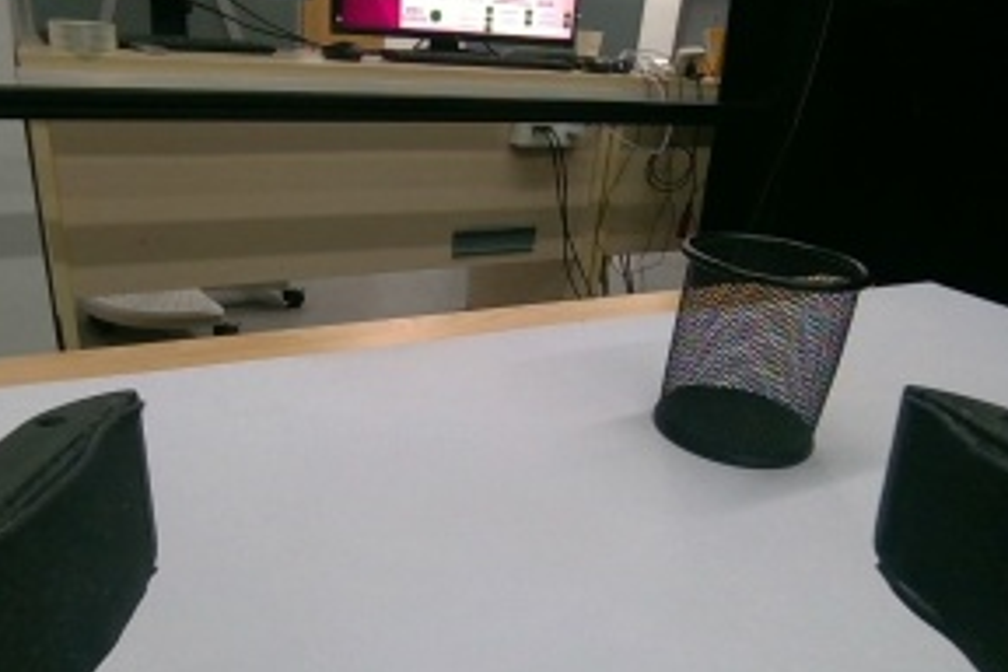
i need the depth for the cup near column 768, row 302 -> 345 mm, roughly.
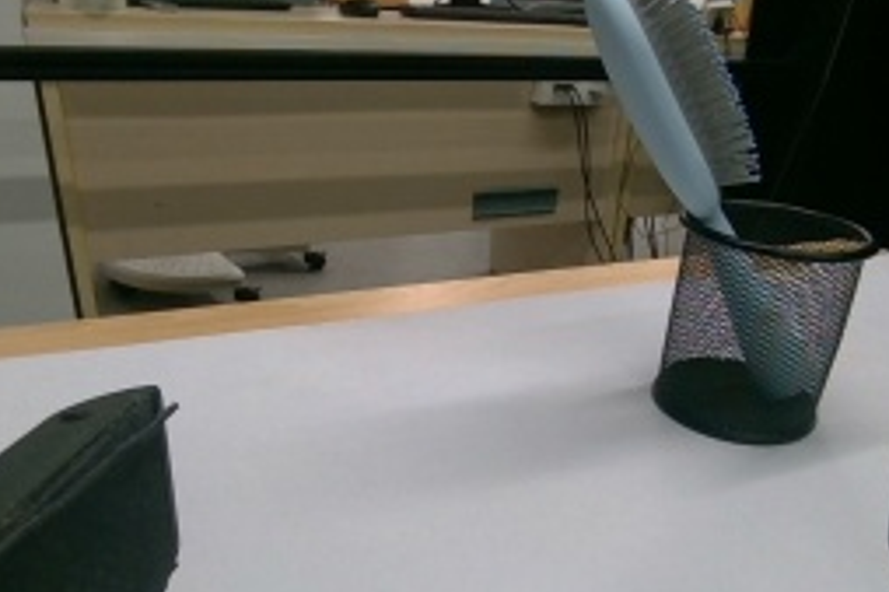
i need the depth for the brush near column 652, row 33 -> 306 mm, roughly.
